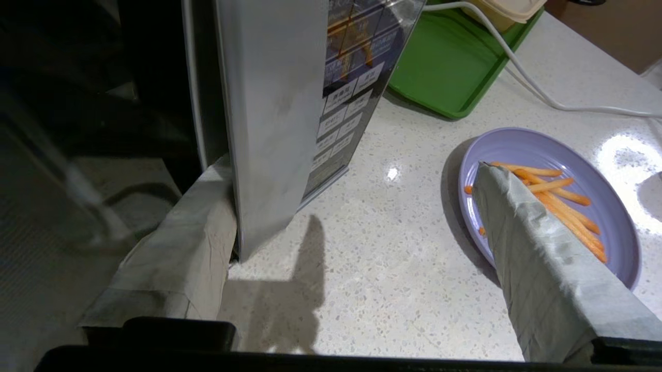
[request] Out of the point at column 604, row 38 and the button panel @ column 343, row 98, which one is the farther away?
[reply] point at column 604, row 38
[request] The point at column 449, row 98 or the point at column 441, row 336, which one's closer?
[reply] point at column 441, row 336
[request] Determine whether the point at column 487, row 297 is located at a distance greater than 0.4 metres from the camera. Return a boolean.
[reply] false
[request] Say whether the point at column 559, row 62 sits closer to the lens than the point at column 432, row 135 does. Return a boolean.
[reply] false
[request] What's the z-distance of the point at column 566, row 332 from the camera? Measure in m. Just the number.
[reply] 0.073
